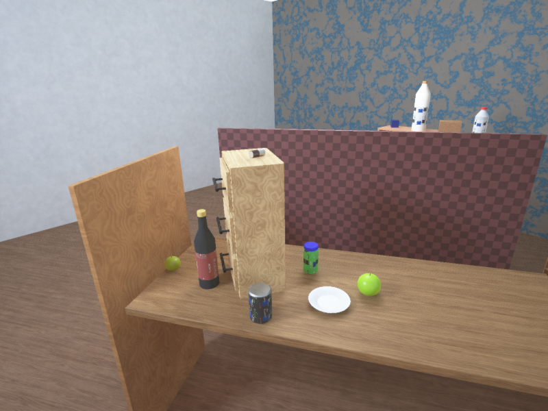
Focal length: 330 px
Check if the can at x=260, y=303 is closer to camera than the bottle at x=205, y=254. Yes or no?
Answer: yes
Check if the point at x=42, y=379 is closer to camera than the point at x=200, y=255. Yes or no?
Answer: no
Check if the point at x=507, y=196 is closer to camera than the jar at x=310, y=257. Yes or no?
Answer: no
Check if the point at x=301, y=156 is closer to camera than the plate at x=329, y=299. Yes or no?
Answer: no
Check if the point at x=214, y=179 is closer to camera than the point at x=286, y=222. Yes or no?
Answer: yes
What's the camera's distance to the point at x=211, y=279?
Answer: 4.0 feet
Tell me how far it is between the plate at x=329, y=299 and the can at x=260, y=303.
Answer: 0.9 feet
